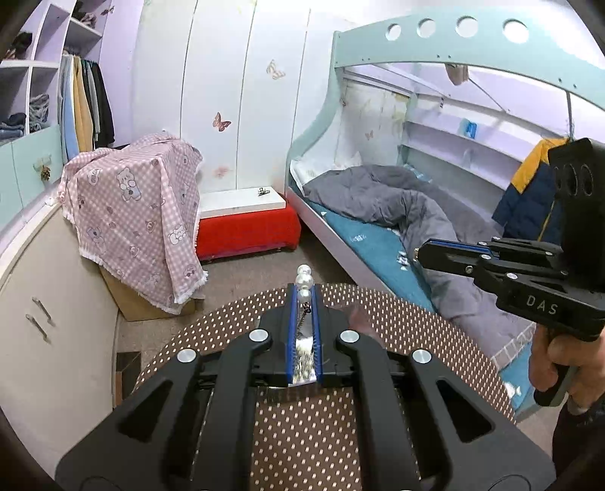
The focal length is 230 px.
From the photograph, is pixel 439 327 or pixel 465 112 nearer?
pixel 439 327

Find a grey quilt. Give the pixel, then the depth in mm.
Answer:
[397, 204], 1147 mm

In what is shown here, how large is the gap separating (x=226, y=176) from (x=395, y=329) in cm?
149.1

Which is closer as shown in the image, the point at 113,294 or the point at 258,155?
the point at 113,294

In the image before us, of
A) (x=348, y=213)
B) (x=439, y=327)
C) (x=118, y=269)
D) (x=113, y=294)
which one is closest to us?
(x=439, y=327)

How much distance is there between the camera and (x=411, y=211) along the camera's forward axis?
1.084m

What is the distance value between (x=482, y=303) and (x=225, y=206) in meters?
1.399

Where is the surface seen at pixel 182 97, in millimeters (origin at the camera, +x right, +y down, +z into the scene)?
(-755, -848, 1128)

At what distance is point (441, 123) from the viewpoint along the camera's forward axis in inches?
61.46

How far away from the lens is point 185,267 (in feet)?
2.732

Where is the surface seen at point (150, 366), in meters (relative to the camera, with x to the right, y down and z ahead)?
(-0.212, 0.183, 0.232)

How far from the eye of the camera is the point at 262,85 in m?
1.303

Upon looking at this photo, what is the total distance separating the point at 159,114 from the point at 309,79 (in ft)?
3.431

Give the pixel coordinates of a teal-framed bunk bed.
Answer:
(435, 48)

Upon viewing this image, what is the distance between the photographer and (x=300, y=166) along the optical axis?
1617 mm

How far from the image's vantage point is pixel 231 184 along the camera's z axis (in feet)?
5.197

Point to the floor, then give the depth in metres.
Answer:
[242,279], 1.378 metres

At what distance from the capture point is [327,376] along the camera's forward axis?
0.208ft

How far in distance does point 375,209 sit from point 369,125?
3.170 ft

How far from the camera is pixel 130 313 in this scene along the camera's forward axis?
920 millimetres

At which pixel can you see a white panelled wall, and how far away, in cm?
(234,94), 126.4 cm
